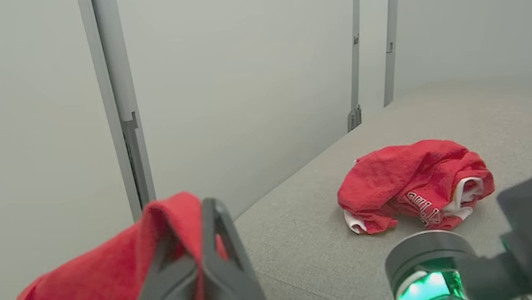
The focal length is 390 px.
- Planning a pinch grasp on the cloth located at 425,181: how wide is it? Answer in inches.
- approx. 3.6 inches
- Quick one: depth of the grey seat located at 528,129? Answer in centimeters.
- approx. 74.2 centimeters
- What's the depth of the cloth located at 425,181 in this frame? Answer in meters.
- approx. 0.490 meters
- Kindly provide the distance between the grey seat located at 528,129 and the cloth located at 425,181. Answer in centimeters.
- approx. 44.1 centimeters
